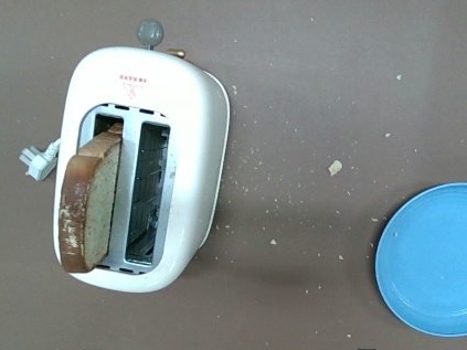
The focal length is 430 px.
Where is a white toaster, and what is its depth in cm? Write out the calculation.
Location: (170, 104)
Opposite edges: (120, 290), (156, 51)
Apparent span = √((156 − 120)² + (290 − 51)²) = 242 px
Real span ≈ 21.6 cm
Depth = focal length × real span / apparent span = 430 × 21.6 / 242 = 38.4 cm
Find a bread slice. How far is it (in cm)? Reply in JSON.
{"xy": [89, 183], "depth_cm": 31.3}
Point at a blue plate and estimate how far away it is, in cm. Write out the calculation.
Location: (457, 252)
Opposite edges: (455, 183), (455, 335)
Apparent span = 335 − 183 = 152 px
Real span ≈ 19.6 cm
Depth = focal length × real span / apparent span = 430 × 19.6 / 152 = 55.4 cm
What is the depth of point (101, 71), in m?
0.359
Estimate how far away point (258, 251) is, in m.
0.551
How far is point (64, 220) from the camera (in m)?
0.307
